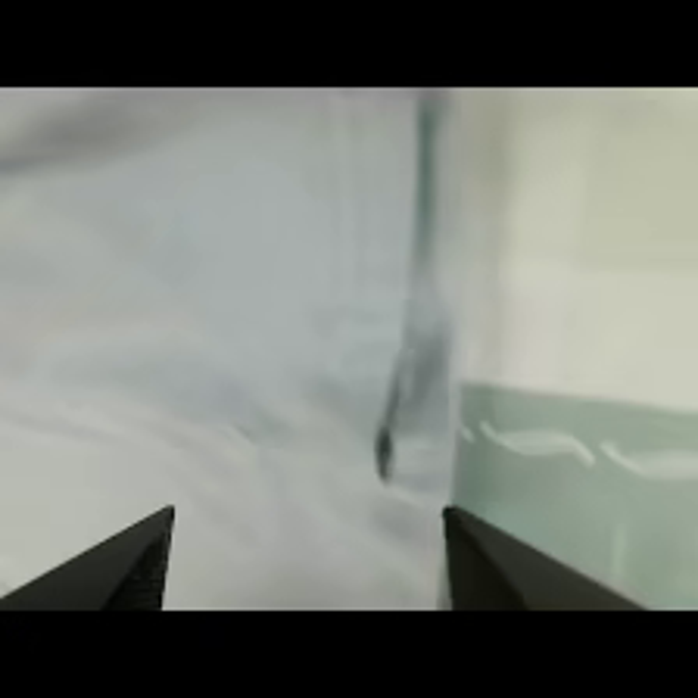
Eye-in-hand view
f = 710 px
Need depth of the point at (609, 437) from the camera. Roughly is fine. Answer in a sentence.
In this image, the depth of the point at (609, 437) is roughly 221 mm.
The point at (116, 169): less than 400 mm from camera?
yes
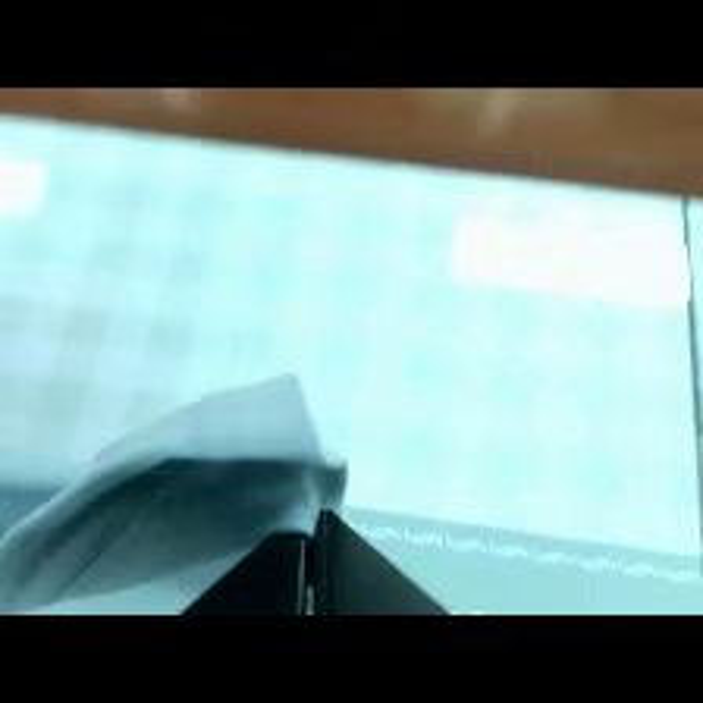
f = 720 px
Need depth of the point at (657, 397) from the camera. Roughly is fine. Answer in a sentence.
In this image, the depth of the point at (657, 397) is roughly 655 mm.
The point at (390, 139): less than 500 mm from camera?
no
